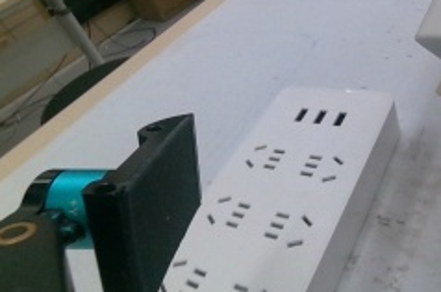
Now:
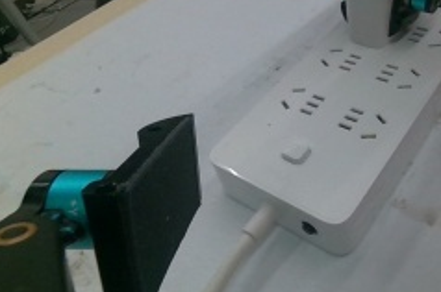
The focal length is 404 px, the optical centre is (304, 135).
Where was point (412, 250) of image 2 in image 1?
out of view
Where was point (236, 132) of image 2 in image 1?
out of view
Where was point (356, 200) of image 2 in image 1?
out of view
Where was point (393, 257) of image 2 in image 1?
out of view
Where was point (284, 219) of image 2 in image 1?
out of view
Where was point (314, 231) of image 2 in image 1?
out of view
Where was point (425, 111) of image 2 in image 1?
[320, 274]
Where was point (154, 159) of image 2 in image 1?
on the gripper
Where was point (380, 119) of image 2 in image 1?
out of view
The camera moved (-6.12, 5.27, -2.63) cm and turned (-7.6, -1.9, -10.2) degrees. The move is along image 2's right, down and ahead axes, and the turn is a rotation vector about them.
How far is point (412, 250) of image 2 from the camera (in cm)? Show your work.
Match in image 1: out of view, so can't triangulate
Depth ≈ 19.1 cm
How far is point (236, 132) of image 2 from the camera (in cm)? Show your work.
Match in image 1: out of view, so can't triangulate
Depth ≈ 22.2 cm
